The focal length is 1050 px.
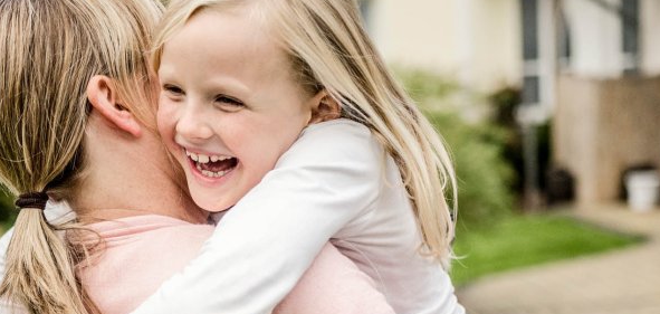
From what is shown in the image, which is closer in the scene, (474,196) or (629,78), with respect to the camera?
(474,196)

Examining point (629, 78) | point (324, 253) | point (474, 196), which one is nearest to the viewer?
point (324, 253)

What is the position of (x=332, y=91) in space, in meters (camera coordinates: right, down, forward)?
(0.00, -0.10, 1.64)

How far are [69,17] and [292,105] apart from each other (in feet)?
1.21

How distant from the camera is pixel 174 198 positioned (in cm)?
168

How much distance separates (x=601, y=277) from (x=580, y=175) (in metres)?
5.69

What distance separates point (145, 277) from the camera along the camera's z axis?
1.48 m

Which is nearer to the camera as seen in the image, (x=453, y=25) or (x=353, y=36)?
(x=353, y=36)

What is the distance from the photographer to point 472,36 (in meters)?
18.5

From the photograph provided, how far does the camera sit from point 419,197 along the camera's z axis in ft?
5.66

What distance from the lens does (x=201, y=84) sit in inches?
62.3

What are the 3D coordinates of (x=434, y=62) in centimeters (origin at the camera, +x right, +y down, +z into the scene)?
(178, -161, 1799)

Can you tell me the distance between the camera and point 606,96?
15819mm

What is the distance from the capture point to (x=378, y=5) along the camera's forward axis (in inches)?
725

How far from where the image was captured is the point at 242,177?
5.41ft

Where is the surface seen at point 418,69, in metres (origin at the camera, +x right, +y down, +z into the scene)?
(0.90, -0.89, 10.84)

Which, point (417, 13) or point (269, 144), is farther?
point (417, 13)

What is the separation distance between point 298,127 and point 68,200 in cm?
39

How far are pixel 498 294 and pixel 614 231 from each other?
4.04 metres

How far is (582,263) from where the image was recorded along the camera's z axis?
466 inches

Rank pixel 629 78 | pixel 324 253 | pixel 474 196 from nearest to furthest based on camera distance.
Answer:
pixel 324 253, pixel 474 196, pixel 629 78

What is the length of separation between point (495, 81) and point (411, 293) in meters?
16.6

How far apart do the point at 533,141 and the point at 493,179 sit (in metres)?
7.54
